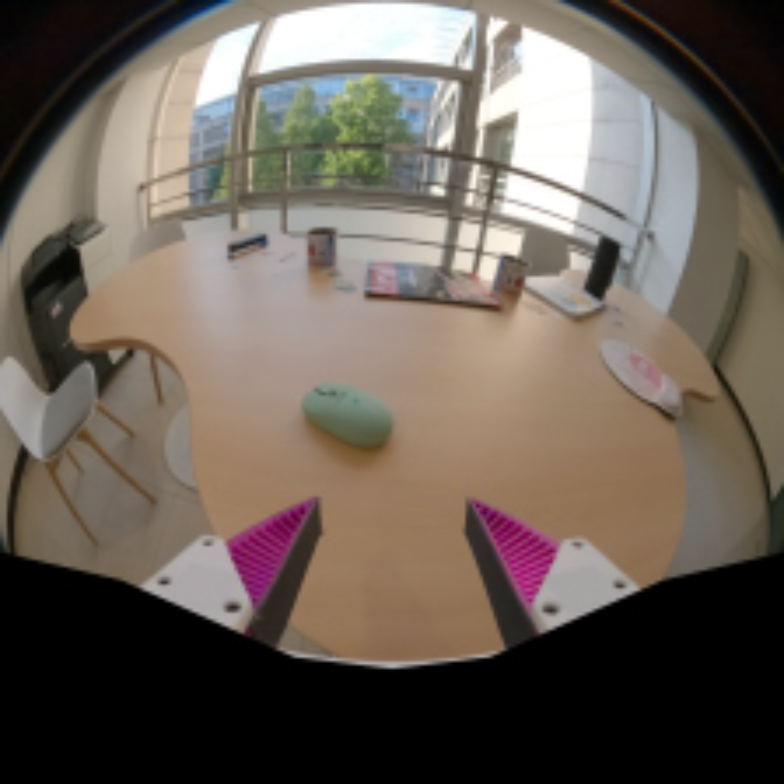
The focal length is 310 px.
wondering how long the mouse is
I need it in meters. 0.101
Can the hand, opened 0.1m, get around the mouse? Yes.
What's the length of the vector from the broad wooden table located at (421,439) to the mouse located at (348,414)? I need it in meters. 0.081
